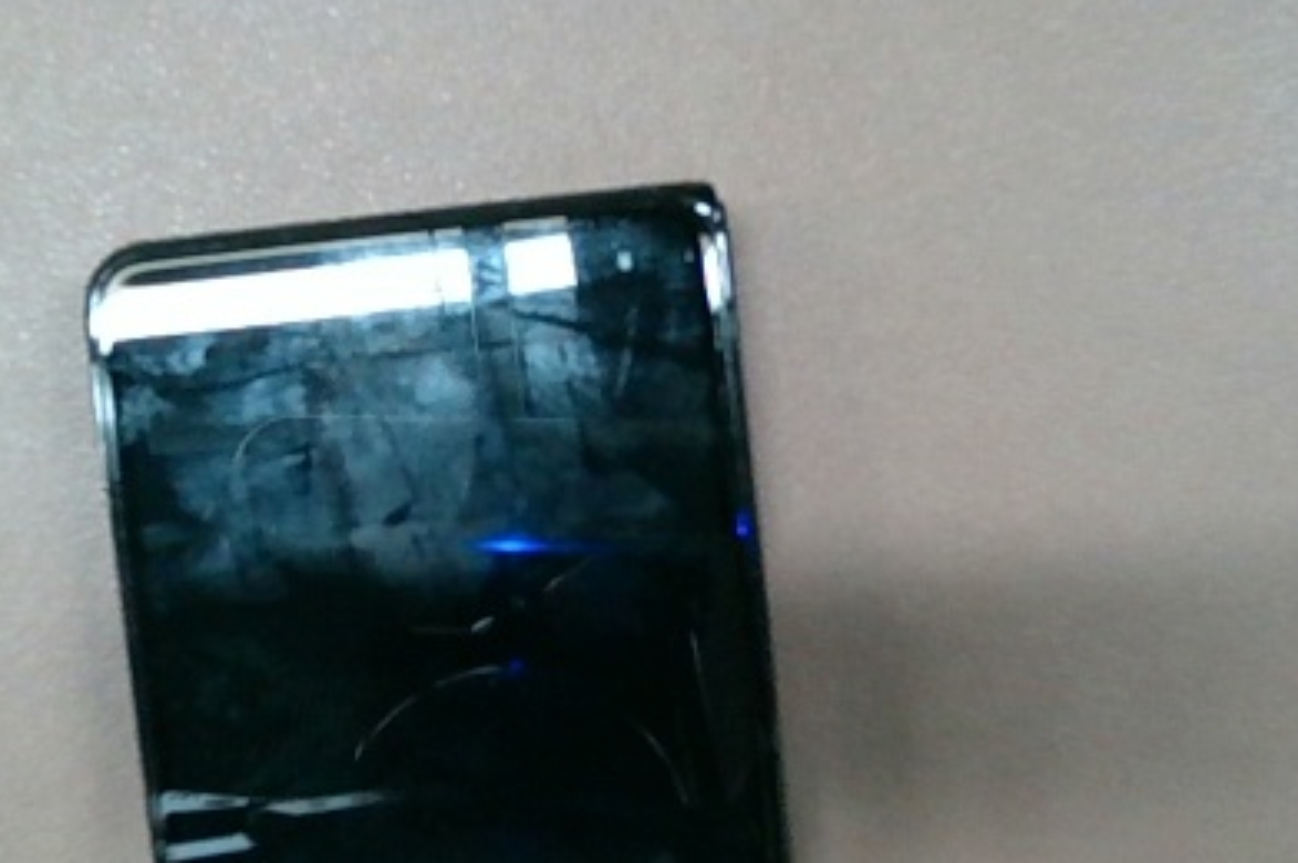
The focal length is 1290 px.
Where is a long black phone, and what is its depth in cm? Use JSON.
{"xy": [449, 758], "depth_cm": 14.5}
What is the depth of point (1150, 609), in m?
0.157
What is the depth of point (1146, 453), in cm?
15.6
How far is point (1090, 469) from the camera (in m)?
0.156
